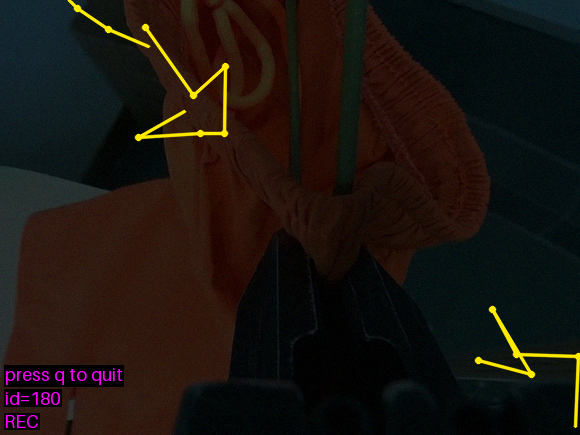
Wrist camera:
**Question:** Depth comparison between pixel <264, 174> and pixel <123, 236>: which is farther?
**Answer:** Pixel <123, 236>

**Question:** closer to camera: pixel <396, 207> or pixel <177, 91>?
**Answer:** Pixel <396, 207>

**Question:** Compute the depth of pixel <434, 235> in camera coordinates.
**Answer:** 10cm

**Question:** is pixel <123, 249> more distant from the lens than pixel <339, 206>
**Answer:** Yes

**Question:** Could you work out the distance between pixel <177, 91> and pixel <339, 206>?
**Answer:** 7cm

